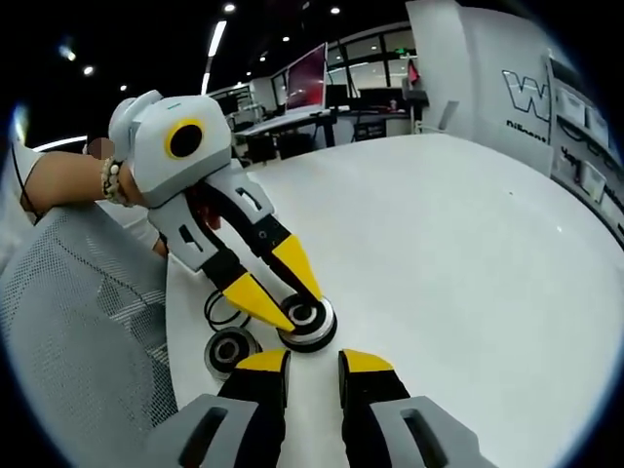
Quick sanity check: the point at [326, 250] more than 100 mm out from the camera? Yes.
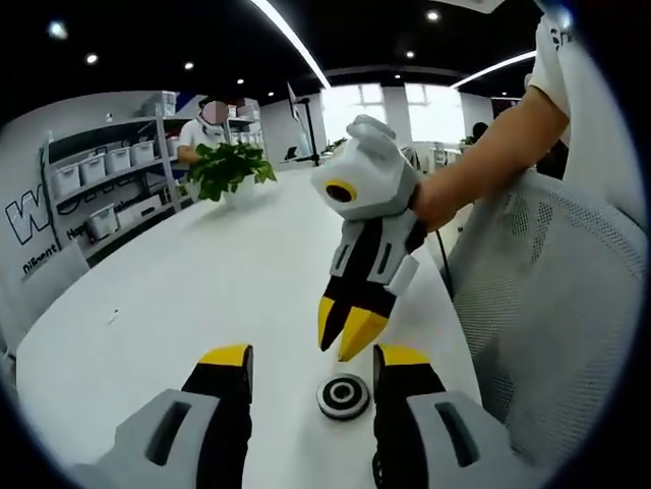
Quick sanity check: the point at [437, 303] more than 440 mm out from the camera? No.
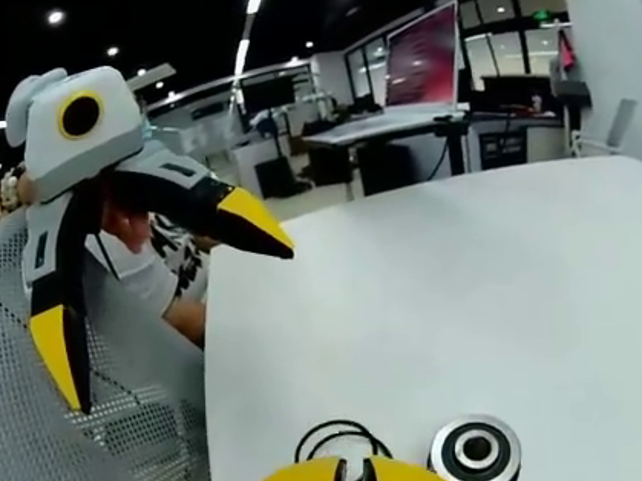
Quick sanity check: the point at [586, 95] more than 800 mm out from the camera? Yes.
